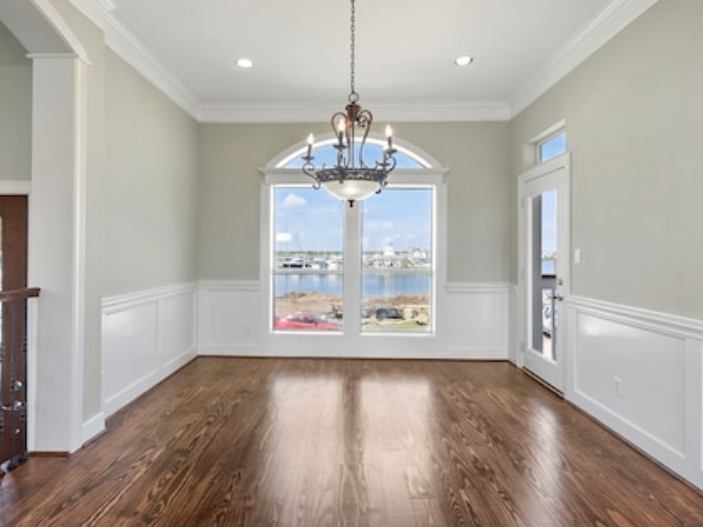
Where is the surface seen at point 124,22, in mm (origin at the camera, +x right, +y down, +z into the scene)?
(-1722, -1820, 3447)

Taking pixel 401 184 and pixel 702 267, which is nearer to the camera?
pixel 702 267

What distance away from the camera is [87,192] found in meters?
2.91

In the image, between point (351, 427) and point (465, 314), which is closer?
point (351, 427)

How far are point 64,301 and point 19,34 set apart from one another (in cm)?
158

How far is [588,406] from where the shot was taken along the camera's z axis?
3.49 metres

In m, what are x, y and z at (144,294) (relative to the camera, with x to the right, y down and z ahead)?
(-1.84, 0.28, 3.95)

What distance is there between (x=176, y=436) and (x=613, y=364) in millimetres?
3083

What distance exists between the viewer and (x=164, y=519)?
2.02 meters

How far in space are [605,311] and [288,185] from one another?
11.8 feet

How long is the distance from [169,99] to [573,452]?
461 centimetres

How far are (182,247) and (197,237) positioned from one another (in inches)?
18.2

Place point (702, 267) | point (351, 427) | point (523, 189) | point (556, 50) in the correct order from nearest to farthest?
point (702, 267), point (351, 427), point (556, 50), point (523, 189)

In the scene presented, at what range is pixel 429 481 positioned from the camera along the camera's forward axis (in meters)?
2.40

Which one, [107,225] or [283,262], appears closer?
[107,225]

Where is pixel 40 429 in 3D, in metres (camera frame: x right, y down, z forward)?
(-1.92, 1.02, 2.71)

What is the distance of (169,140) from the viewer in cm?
452

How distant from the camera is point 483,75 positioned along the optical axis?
449 centimetres

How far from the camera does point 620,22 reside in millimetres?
3207

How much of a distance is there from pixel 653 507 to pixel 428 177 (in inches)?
154

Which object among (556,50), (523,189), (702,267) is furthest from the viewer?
(523,189)

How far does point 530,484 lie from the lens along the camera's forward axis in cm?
238

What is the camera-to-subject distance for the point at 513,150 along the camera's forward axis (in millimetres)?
5206
